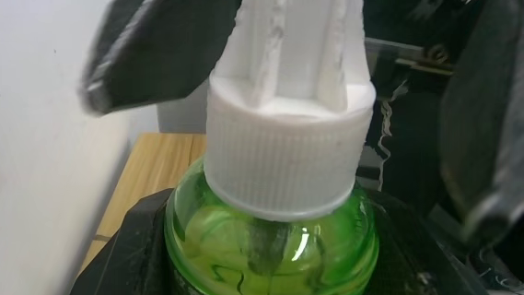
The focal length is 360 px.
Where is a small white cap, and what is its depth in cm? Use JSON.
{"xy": [291, 97], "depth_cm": 5.4}
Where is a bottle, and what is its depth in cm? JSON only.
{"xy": [273, 242], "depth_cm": 5.9}
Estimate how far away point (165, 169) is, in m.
0.510
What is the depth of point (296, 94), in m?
0.054
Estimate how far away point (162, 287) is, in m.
0.066
